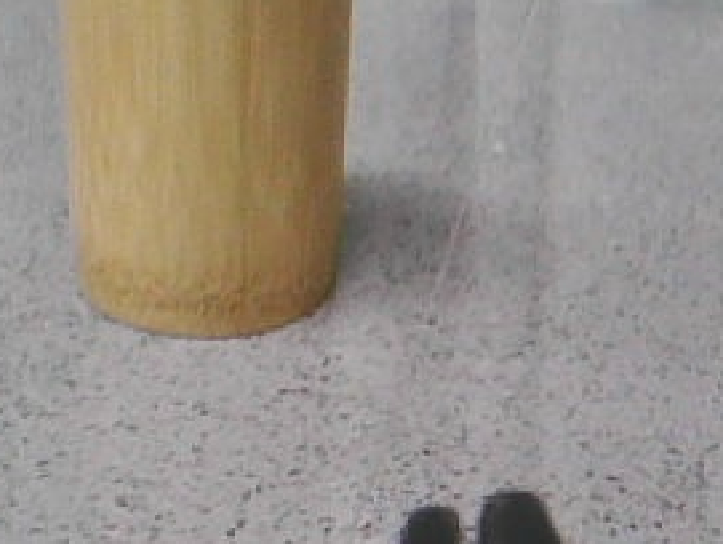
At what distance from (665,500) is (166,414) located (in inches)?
5.18

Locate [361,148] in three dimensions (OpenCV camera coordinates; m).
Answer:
(0.000, -0.047, 0.502)

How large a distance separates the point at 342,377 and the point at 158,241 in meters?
0.063

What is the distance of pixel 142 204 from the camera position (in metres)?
0.359

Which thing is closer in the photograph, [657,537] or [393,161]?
[657,537]

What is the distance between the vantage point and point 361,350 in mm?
381

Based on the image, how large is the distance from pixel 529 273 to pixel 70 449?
163mm

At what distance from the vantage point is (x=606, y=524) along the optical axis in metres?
0.324

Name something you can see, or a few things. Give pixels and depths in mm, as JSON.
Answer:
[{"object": "tan bamboo cup", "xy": [204, 73], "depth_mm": 339}]

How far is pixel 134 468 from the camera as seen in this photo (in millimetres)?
332

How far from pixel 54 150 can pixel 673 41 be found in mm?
306

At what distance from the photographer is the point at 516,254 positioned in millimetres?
438

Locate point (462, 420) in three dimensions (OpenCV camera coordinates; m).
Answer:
(0.028, 0.040, 0.357)

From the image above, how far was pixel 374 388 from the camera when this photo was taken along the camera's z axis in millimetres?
366

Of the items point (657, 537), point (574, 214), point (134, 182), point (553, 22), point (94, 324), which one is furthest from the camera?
point (553, 22)

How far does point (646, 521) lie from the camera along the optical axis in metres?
0.325

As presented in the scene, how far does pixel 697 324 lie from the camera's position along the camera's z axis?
16.01 inches

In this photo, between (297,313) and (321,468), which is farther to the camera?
(297,313)
